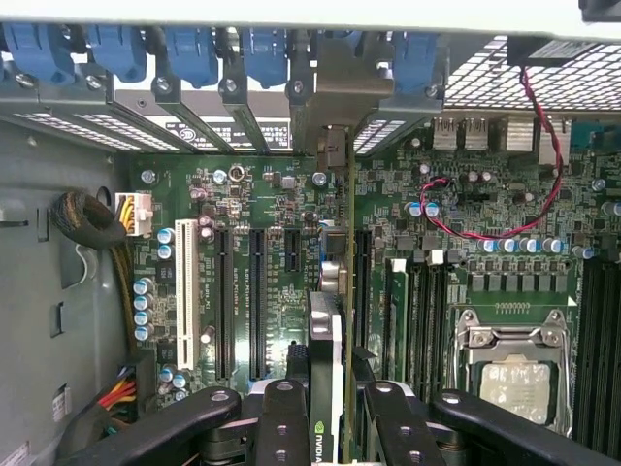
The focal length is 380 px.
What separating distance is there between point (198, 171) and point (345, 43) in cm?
13.9

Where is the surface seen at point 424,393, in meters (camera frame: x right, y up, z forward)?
(0.071, -0.097, 0.235)

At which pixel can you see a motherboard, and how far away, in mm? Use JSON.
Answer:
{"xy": [466, 223], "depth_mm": 230}

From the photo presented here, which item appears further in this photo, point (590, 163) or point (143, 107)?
point (590, 163)

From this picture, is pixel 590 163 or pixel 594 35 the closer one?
pixel 594 35

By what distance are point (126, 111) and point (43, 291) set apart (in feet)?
0.29

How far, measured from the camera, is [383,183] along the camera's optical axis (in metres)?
0.23

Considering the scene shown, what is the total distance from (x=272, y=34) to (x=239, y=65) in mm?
18

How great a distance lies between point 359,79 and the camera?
0.370 feet

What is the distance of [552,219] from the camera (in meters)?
0.23

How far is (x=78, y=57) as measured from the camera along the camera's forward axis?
0.11 m

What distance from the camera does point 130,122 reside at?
0.473ft

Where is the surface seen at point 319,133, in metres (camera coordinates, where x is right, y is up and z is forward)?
(0.004, 0.041, 0.152)

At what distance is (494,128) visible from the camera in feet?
0.68

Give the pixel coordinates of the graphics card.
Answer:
[327, 340]

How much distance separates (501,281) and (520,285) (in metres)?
0.01

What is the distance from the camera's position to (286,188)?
0.738ft

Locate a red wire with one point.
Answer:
(559,161)

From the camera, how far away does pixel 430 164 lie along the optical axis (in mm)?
225

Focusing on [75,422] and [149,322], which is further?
[149,322]
